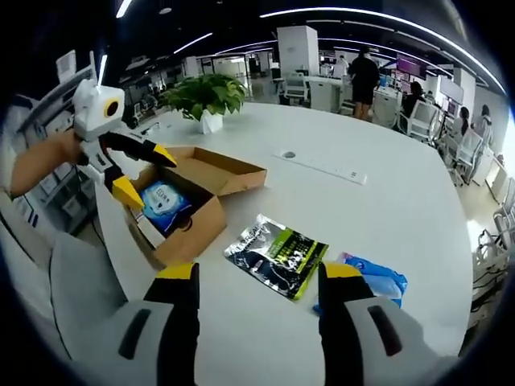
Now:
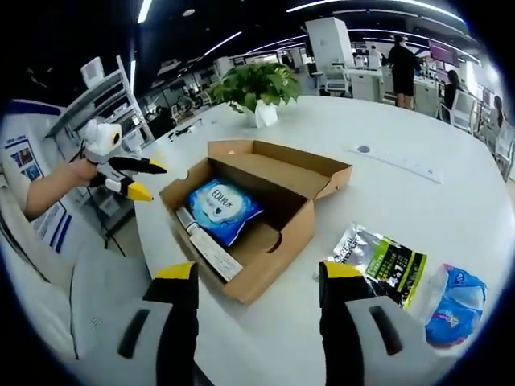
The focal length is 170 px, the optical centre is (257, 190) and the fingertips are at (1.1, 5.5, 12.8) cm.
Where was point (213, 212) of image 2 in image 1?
[156, 206]
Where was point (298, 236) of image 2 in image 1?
[207, 222]
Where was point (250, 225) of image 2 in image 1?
[181, 215]
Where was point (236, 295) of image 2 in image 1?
[162, 261]
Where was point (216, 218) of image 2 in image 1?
[158, 211]
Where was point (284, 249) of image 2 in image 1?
[194, 230]
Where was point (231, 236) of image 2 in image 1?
[167, 224]
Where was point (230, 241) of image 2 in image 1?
[166, 228]
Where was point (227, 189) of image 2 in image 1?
[167, 188]
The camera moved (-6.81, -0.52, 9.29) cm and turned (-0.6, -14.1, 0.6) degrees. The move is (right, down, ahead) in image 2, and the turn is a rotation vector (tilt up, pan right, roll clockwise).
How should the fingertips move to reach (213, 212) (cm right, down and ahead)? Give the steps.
In image 1: (156, 206)
Lens distortion: too large to triangulate
Estimated depth ≈ 33.0 cm
Right of the camera ≈ -8.8 cm
Down from the camera ≈ 4.5 cm
Offset = (right, down, depth) − fingertips = (-8.8, 4.5, 33.0) − (1.1, 5.5, 12.8) = (-9.9, -1.0, 20.2) cm
Would the fingertips close on that exact spot? no
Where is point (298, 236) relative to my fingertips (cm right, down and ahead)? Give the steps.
In image 1: (207, 222)
Lens distortion: too large to triangulate
Estimated depth ≈ 21.5 cm
Right of the camera ≈ 5.4 cm
Down from the camera ≈ 6.2 cm
Offset = (right, down, depth) − fingertips = (5.4, 6.2, 21.5) − (1.1, 5.5, 12.8) = (4.3, 0.7, 8.7) cm
Would the fingertips close on that exact spot? no
